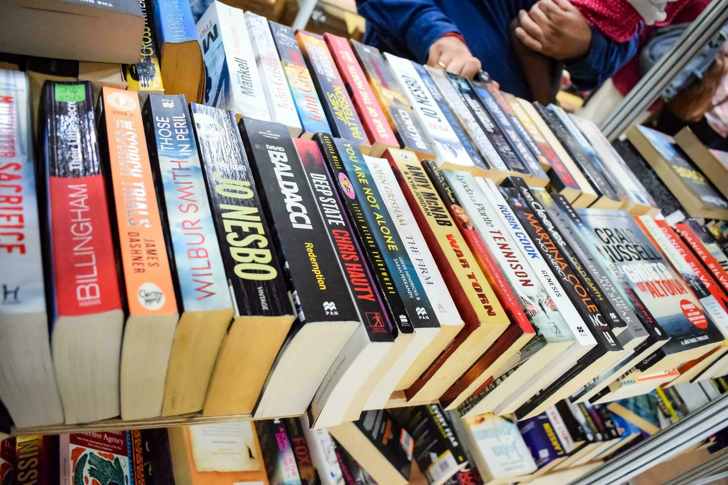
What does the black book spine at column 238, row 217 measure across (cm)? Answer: 4.2 cm
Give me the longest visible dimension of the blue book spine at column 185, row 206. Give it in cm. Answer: 18.5 cm
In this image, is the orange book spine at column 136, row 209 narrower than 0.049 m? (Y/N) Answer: Y
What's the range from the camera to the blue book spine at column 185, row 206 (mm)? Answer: 570 mm
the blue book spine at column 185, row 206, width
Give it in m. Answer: 0.036 m
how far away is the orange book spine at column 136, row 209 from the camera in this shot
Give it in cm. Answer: 54.5 cm
